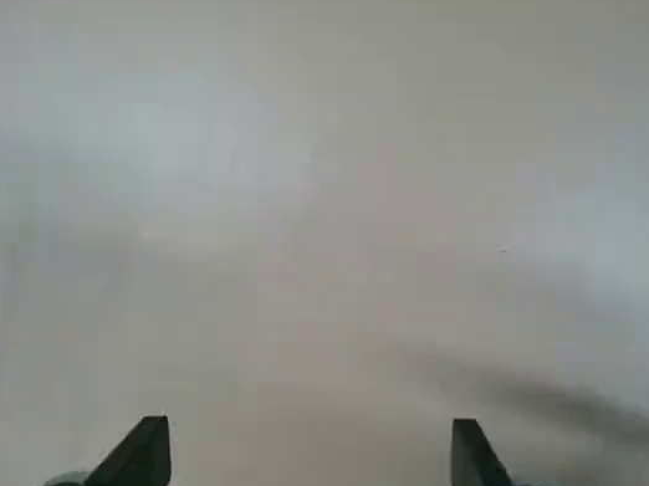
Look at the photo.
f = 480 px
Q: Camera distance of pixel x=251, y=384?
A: Approximately 0.464 m.
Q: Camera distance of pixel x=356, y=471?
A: Approximately 0.456 m.
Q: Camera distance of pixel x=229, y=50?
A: Approximately 0.448 m.
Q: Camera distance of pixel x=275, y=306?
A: Approximately 0.457 m.
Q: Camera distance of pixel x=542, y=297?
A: Approximately 0.426 m.
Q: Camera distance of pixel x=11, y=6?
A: Approximately 0.471 m.
